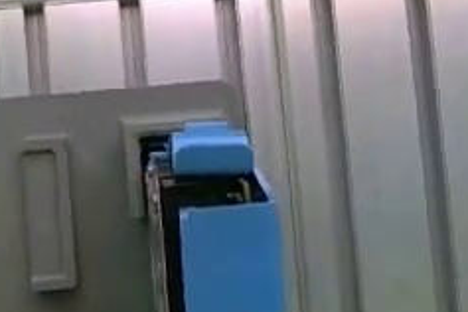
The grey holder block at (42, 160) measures 1.9 centimetres across.
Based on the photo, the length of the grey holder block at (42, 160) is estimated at 5.8 centimetres.
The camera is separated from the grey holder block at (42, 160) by 30.3 centimetres.
